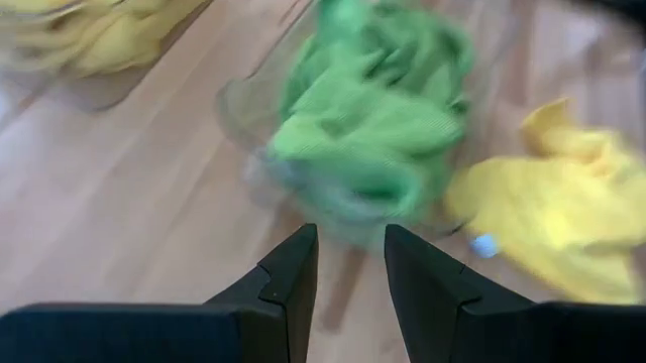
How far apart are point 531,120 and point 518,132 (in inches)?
0.73

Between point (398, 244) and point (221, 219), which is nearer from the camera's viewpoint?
point (398, 244)

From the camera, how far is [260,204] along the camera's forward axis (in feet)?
0.91

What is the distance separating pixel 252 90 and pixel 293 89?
64 millimetres

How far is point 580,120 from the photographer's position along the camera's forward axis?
415mm

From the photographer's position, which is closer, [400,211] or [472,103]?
[400,211]

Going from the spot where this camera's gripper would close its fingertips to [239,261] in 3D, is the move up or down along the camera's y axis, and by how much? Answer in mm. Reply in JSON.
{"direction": "down", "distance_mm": 41}

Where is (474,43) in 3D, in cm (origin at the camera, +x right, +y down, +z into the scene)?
(19.8, -18.7, 42.9)

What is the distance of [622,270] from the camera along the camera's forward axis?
0.977 ft

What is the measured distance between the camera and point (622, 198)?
0.30m

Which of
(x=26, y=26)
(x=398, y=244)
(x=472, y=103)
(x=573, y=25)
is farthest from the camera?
(x=573, y=25)

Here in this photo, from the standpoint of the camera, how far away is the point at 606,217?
294mm

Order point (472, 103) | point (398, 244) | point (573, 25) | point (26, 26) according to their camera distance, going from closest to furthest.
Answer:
point (398, 244) < point (26, 26) < point (472, 103) < point (573, 25)

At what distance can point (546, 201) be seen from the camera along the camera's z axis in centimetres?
31.5

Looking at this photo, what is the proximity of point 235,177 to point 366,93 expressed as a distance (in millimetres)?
132

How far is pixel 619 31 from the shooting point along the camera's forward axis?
51.7cm

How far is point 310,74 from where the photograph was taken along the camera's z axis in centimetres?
26.2

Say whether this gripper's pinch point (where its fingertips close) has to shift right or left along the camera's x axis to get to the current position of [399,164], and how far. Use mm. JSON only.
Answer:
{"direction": "right", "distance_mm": 32}

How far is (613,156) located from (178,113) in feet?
1.44

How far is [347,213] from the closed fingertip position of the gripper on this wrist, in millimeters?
93

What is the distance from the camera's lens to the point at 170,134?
0.29 m

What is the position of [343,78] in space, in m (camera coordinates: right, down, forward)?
(0.014, -0.082, 0.251)

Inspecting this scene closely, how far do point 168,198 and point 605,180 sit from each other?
0.41m

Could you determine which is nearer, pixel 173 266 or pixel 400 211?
pixel 400 211

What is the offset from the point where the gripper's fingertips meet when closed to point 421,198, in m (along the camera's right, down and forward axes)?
(0.047, -0.011, 0.085)

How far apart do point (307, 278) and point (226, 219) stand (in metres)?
0.20

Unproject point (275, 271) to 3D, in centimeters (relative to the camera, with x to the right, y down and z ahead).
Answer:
(-1.1, 1.9, 7.1)
